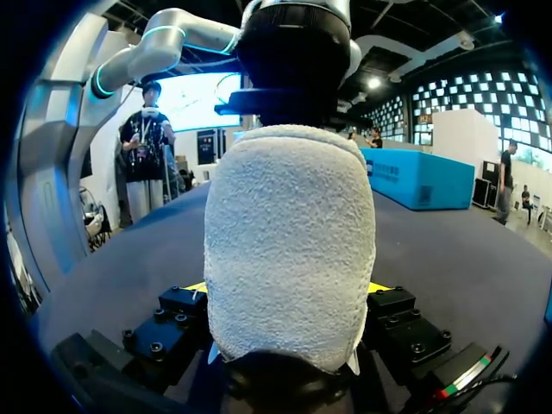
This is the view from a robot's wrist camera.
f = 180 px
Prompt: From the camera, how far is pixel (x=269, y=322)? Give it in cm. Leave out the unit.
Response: 4.9

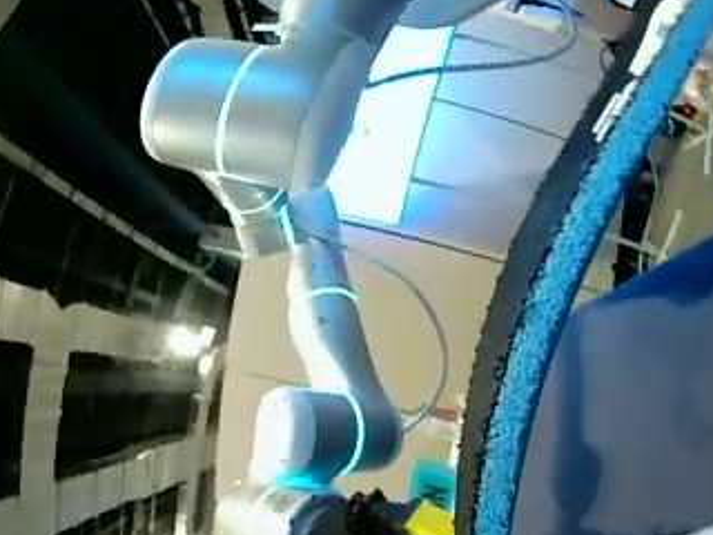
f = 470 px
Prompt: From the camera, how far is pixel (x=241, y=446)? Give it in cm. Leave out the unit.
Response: 227.7

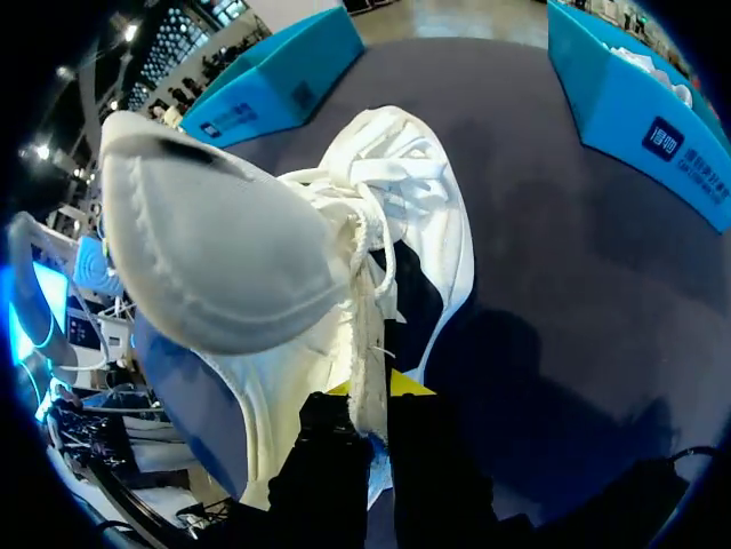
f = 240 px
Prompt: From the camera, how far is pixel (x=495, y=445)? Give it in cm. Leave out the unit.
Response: 15.3

